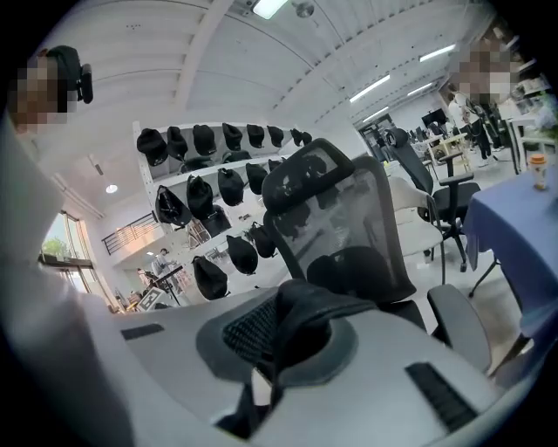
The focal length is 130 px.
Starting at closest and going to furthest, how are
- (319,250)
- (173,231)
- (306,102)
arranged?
(319,250) < (173,231) < (306,102)

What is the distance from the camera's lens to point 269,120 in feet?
8.26

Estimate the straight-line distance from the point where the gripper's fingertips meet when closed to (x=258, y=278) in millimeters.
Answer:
785

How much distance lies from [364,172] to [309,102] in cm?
371.8

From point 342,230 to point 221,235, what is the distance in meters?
0.64

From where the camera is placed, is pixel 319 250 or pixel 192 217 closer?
pixel 319 250

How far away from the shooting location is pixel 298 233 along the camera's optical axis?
54.7 cm

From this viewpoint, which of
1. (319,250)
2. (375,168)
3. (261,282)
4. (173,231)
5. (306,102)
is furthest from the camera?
(306,102)

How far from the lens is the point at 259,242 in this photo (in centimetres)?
80.6

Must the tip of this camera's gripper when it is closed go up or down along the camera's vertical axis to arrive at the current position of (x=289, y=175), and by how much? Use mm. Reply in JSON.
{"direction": "up", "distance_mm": 241}

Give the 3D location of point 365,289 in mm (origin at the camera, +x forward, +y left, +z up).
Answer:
(423, -322, -254)

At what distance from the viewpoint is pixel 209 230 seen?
754 mm

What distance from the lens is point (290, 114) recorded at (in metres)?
2.84

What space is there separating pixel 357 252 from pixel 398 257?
146 millimetres

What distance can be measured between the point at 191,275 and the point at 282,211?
1.842 ft

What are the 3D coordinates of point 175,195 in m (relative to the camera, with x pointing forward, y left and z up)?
(0.589, 0.573, 0.147)

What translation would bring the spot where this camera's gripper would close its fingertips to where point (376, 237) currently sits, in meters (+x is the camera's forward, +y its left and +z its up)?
(0.282, -0.326, 0.007)

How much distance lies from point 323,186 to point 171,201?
0.74 m

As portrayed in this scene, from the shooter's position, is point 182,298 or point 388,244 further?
point 182,298

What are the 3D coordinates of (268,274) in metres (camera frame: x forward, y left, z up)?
(0.868, 0.089, -0.354)

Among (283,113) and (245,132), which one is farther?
(283,113)

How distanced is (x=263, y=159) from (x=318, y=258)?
3.215ft

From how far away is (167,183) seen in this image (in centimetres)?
58.3

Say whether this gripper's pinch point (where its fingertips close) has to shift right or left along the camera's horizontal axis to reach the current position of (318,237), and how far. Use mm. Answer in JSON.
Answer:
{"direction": "right", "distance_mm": 151}

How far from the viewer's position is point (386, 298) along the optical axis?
392mm

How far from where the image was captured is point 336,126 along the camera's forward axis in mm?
4259

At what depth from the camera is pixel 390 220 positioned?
0.36 meters
